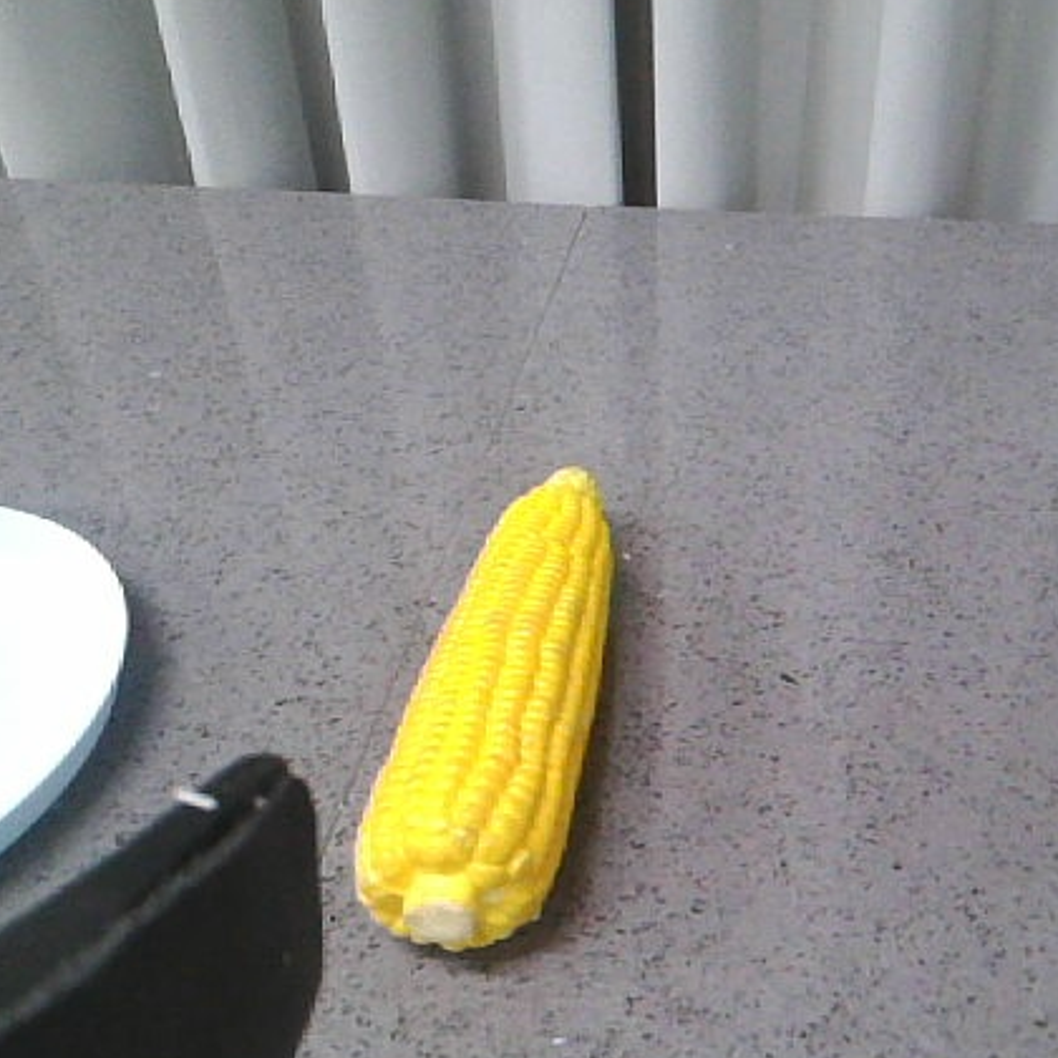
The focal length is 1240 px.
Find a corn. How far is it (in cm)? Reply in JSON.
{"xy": [467, 819], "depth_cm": 28.9}
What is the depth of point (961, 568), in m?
0.436
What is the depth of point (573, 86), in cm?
66.1
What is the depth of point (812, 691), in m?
0.386
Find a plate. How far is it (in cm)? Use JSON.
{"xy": [13, 618], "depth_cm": 40.3}
